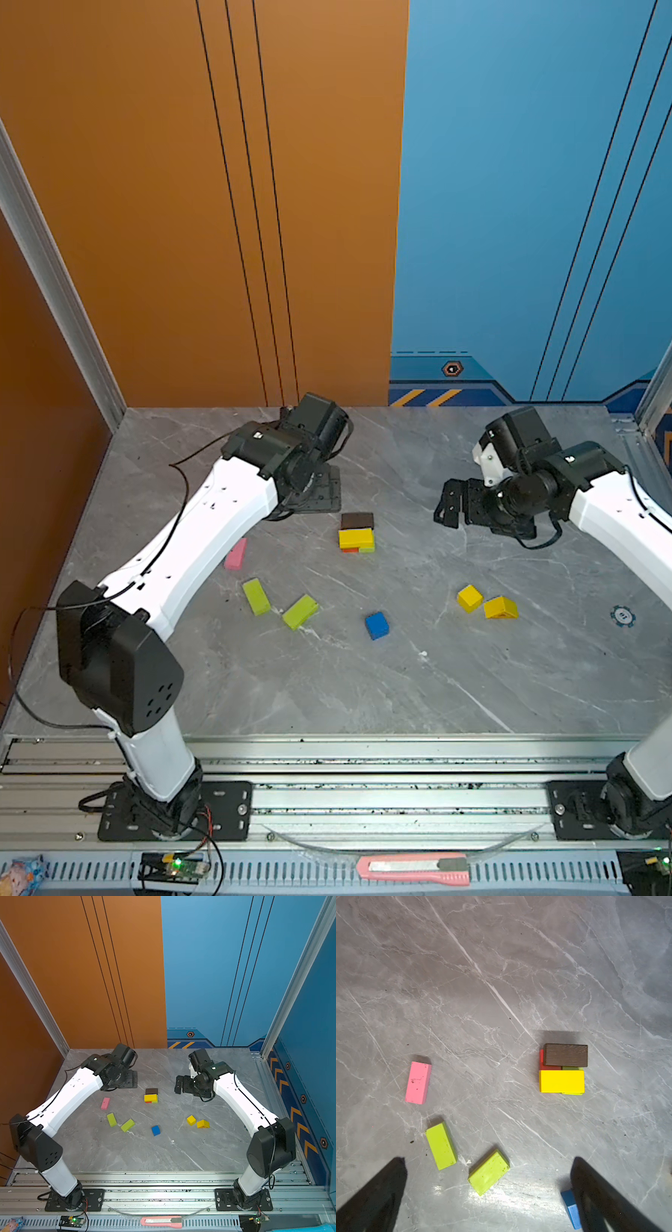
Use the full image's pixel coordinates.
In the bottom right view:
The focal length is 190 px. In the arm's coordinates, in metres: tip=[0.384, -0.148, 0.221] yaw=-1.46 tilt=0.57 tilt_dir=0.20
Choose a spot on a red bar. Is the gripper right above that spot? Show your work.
Red bar: pixel (541, 1065)
Spot straight below the gripper: (493, 1110)
Gap right in the picture ≈ 0.076 m
Gap up in the picture ≈ 0.066 m
Picture right, in the arm's axes = (cos(yaw), sin(yaw)) = (cos(-1.46), sin(-1.46)) = (0.111, -0.994)
Picture up, in the arm's axes = (-sin(yaw), cos(yaw)) = (0.994, 0.111)
Move = gap right × picture right + gap up × picture up = 0.076 × (0.111, -0.994) + 0.066 × (0.994, 0.111) = (0.074, -0.068) m
Goal = tip + move = (0.384, -0.148) + (0.074, -0.068) = (0.458, -0.216) m
Length of the move = √(0.074² + (-0.068)²) = 0.100 m
Lined up (within 0.02 m)? 0.100 ≥ 0.02, so no
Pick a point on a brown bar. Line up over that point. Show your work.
Brown bar: pixel (565, 1054)
Spot straight below the gripper: (493, 1110)
Gap right in the picture ≈ 0.105 m
Gap up in the picture ≈ 0.078 m
Picture right, in the arm's axes = (cos(yaw), sin(yaw)) = (cos(-1.46), sin(-1.46)) = (0.111, -0.994)
Picture up, in the arm's axes = (-sin(yaw), cos(yaw)) = (0.994, 0.111)
Move = gap right × picture right + gap up × picture up = 0.105 × (0.111, -0.994) + 0.078 × (0.994, 0.111) = (0.089, -0.096) m
Goal = tip + move = (0.384, -0.148) + (0.089, -0.096) = (0.473, -0.244) m
Length of the move = √(0.089² + (-0.096)²) = 0.131 m
Already lined up (within 0.02 m)? 0.131 ≥ 0.02, so no
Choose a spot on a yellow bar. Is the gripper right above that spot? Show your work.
Yellow bar: pixel (561, 1081)
Spot straight below the gripper: (493, 1110)
Gap right in the picture ≈ 0.098 m
Gap up in the picture ≈ 0.042 m
Picture right, in the arm's axes = (cos(yaw), sin(yaw)) = (cos(-1.46), sin(-1.46)) = (0.111, -0.994)
Picture up, in the arm's axes = (-sin(yaw), cos(yaw)) = (0.994, 0.111)
Move = gap right × picture right + gap up × picture up = 0.098 × (0.111, -0.994) + 0.042 × (0.994, 0.111) = (0.053, -0.093) m
Goal = tip + move = (0.384, -0.148) + (0.053, -0.093) = (0.437, -0.241) m
Length of the move = √(0.053² + (-0.093)²) = 0.107 m
Lined up (within 0.02 m)? 0.107 ≥ 0.02, so no
